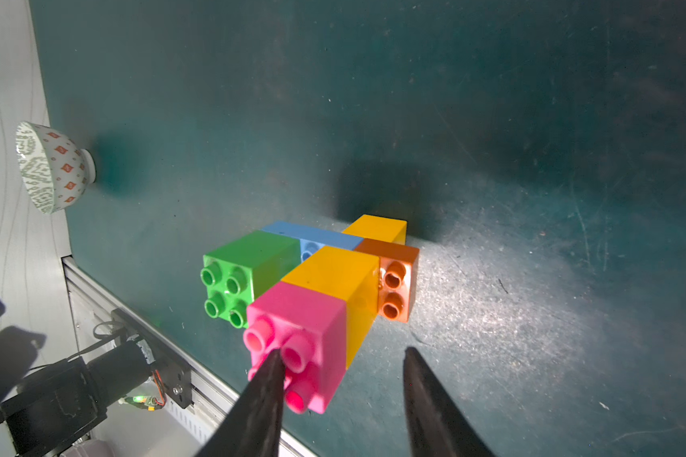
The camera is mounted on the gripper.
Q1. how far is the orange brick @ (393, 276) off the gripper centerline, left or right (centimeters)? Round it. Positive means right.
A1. 3

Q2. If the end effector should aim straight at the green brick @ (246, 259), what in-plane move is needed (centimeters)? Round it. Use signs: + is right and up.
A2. (-5, 1)

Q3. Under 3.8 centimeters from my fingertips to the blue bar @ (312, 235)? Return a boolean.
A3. False

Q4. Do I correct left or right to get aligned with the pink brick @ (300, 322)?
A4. left

